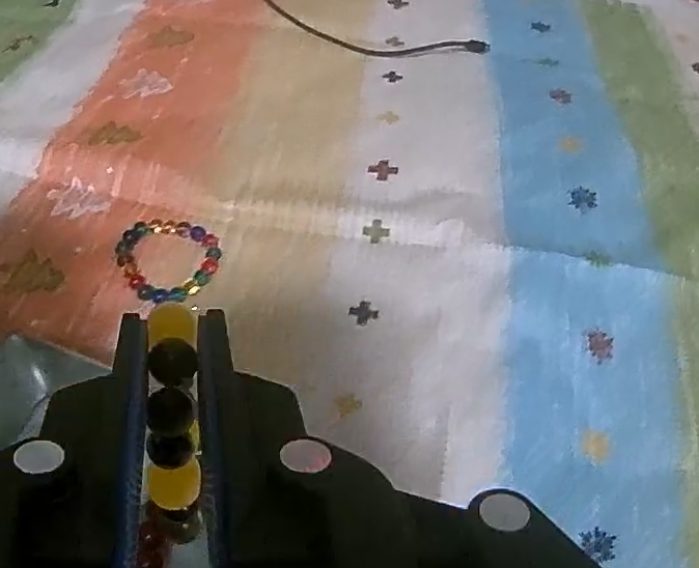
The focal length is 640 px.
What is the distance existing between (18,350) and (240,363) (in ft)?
0.384

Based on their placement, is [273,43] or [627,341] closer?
[627,341]

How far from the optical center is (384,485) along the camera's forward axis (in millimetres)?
81

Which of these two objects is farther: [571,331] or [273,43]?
[273,43]

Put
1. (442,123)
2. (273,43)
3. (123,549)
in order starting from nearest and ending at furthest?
(123,549)
(442,123)
(273,43)

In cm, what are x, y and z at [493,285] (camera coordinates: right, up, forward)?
(8.5, -0.3, 37.0)

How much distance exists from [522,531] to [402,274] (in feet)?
0.981

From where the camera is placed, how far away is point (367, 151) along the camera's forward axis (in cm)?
43.4

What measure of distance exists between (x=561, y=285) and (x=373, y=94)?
0.209 m

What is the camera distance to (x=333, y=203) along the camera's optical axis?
1.319 feet

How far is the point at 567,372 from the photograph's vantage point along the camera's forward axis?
1.120 feet

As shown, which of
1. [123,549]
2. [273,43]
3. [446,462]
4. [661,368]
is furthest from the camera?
[273,43]

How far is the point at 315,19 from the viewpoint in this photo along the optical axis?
1.749ft

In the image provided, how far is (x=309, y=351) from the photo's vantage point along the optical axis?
13.35 inches

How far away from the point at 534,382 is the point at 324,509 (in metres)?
0.282

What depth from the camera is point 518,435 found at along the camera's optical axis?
0.316 m

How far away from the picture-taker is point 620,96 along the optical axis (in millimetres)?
508

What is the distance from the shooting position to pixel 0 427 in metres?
0.257

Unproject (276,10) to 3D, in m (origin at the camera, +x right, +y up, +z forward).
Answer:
(-0.059, 0.245, 0.537)

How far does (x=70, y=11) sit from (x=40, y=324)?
357mm

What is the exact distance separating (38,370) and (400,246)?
0.216 meters

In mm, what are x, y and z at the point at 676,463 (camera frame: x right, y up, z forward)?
(187, -103, 314)

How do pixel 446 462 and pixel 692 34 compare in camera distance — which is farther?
pixel 692 34
